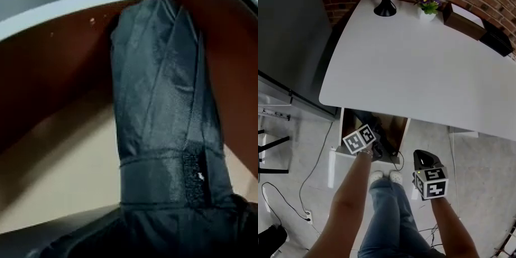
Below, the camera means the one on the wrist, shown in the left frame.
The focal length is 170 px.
- What distance separates the folded umbrella @ 163,104 from the drawer @ 30,183?
- 0.122 meters
- What distance separates the spot at pixel 87,112 from the spot at pixel 196,0?
- 0.140 meters
- What distance separates the spot at pixel 71,167 from the spot at pixel 145,175?
- 0.078 meters
- What distance separates the spot at pixel 45,64 from the spot at pixel 167,236?
- 0.120 meters
- What's the depth of the folded umbrella @ 163,104 in this frame?
- 0.096 meters
- Distance from camera: which is greater, the spot at pixel 167,236 or the drawer @ 30,183?
- The drawer @ 30,183
